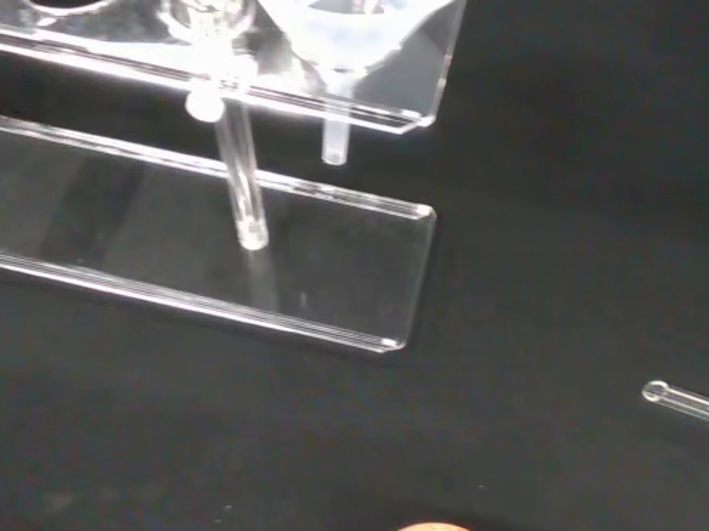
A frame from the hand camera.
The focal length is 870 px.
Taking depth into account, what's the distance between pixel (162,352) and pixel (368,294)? Around 11.7 centimeters, point to point.
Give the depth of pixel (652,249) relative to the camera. I'd estimate 51.2 centimeters.
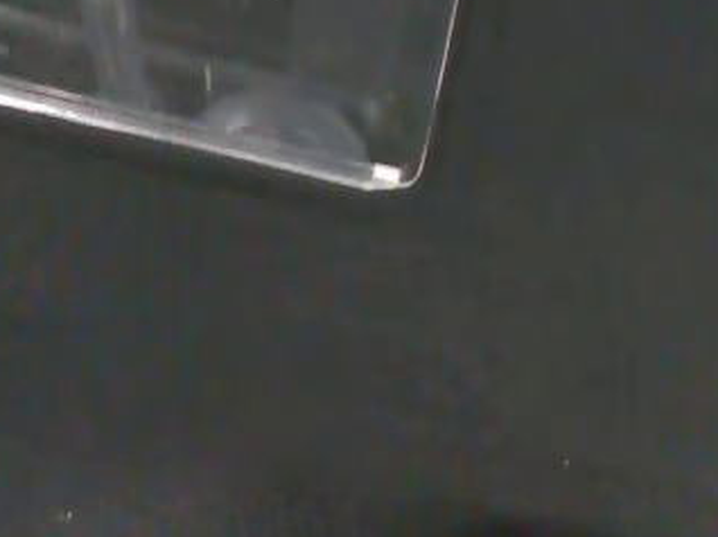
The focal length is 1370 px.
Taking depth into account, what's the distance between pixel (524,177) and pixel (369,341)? Around 6.2 centimeters, point to point.
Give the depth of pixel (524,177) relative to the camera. I'd estimate 37.2 centimeters.
